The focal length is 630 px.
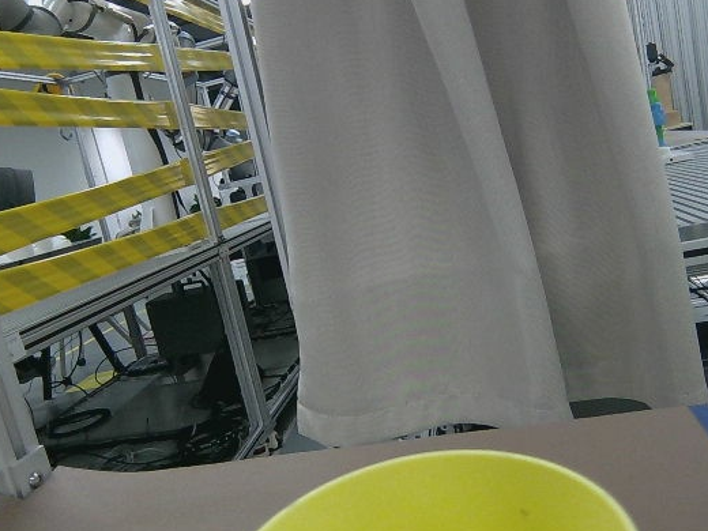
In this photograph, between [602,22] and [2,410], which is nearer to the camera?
[2,410]

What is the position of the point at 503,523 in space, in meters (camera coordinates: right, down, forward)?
(0.037, 0.063, 0.154)

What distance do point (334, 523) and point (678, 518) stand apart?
0.17 m

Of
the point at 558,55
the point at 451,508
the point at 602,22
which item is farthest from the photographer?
the point at 558,55

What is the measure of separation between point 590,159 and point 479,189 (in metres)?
0.15

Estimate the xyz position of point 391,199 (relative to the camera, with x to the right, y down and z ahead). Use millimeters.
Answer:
(53, -93, 890)

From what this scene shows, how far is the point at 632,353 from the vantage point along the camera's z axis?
0.84 m

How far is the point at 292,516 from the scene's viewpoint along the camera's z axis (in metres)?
0.15

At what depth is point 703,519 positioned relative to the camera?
9.60 inches

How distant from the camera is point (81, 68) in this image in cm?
170.4

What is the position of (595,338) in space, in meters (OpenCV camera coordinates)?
(0.335, 0.101, 0.866)

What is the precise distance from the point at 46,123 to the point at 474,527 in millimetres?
1597

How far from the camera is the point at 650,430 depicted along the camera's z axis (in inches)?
12.43

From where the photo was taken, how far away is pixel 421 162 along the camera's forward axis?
2.862ft

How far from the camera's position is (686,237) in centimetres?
84.2

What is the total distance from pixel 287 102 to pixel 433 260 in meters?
0.30

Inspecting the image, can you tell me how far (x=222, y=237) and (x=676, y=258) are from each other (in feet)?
5.38

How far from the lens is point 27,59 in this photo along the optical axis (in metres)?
1.51

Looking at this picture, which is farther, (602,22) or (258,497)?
(602,22)

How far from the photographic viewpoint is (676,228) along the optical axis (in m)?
0.78

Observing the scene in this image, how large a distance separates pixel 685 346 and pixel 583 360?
0.14 metres

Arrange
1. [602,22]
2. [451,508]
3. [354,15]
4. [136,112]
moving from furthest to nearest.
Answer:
[136,112] > [354,15] > [602,22] > [451,508]

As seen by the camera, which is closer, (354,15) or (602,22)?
(602,22)
